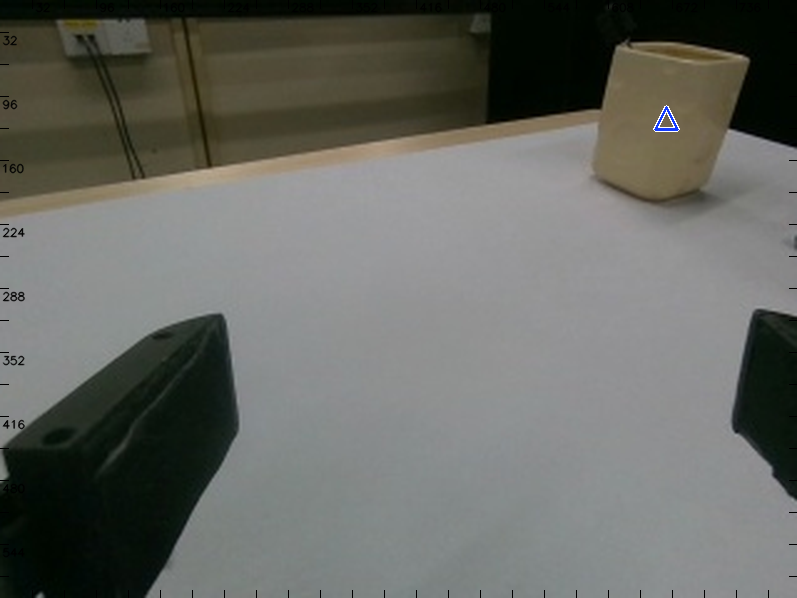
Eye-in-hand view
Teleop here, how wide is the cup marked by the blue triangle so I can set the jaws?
0.097 m
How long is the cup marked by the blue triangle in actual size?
0.137 m
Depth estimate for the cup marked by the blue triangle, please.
0.403 m
